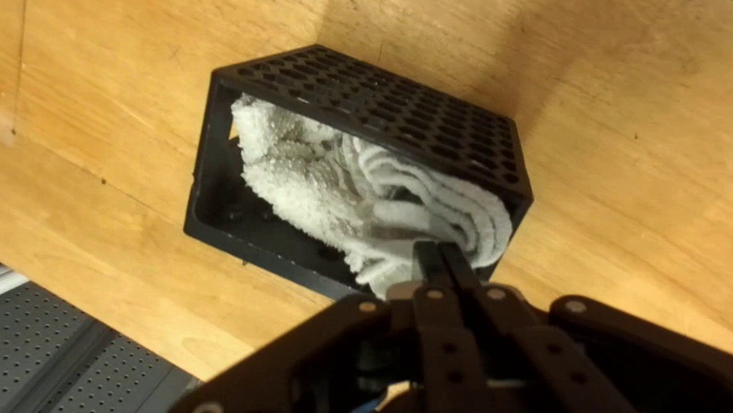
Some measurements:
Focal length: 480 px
| closer one (point column 131, row 197, point column 466, row 17) | Point column 466, row 17. |
| point column 219, row 307 depth (from camera) | 42 centimetres. |
| distance to point column 643, row 37 minus distance to point column 444, row 132 | 4 centimetres. |
| measured depth of point column 672, row 98 | 28 centimetres. |
| point column 28, row 327 range from camera | 103 centimetres. |
| point column 672, row 98 → point column 28, row 327 length | 123 centimetres. |
